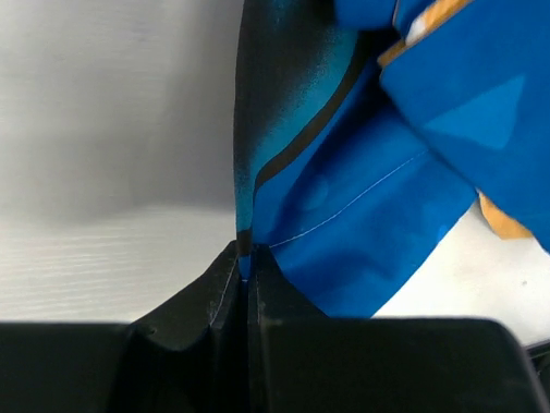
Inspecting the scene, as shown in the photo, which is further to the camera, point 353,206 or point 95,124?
point 353,206

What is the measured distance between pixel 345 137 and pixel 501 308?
266mm

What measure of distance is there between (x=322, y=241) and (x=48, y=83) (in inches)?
5.11

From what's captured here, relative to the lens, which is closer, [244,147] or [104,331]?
[104,331]

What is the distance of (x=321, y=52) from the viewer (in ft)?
0.495

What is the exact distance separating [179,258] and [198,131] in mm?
59

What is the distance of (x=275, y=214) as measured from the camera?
0.181 metres

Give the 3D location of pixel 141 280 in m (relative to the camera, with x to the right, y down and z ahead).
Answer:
(-0.057, 0.031, 0.180)

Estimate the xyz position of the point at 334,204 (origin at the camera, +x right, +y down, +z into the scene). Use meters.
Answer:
(0.027, -0.001, 0.192)

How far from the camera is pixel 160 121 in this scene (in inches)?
5.77

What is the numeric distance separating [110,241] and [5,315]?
0.049 meters

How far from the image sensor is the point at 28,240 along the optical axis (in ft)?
0.488

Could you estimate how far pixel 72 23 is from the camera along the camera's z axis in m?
0.120

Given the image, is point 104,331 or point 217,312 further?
point 217,312

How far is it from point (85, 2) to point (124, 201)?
0.068 m

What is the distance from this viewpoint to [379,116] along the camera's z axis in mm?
179

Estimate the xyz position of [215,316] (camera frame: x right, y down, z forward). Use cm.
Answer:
(-1.2, 2.1, 8.2)

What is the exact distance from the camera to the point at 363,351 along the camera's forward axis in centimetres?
3.3

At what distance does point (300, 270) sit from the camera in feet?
0.661

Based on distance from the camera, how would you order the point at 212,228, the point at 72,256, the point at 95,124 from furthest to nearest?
the point at 212,228 → the point at 72,256 → the point at 95,124

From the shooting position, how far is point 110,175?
14.9cm

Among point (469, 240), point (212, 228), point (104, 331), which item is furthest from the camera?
point (469, 240)

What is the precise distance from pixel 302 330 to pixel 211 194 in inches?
5.58
